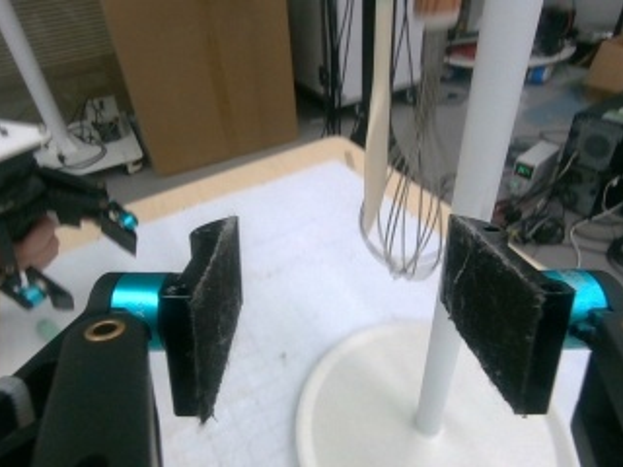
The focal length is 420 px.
Question: Distance from the whisk near column 407, row 209 to pixel column 156, row 82, in centimeters? Format: JSON
Answer: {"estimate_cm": 149.8}

Question: how far apart pixel column 402, row 109 and pixel column 121, row 183
(in centimeters) Format: JSON
Answer: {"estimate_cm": 154.2}

Question: Determine whether pixel column 121, row 183 is positioned farther from the camera than the whisk near column 407, row 209. Format: JSON
Answer: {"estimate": true}

Question: How far does pixel column 402, row 109 lie from the point of view of this shot, in centimeters? Format: JSON
Answer: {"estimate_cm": 240.7}

Question: For this image, determine the depth of pixel column 156, row 82. (in centimeters) Format: JSON
Answer: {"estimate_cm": 171.7}

Question: Which object lies further away from the lens, pixel column 191, row 215 or pixel column 470, row 446? Format: JSON
Answer: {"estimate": "pixel column 191, row 215"}

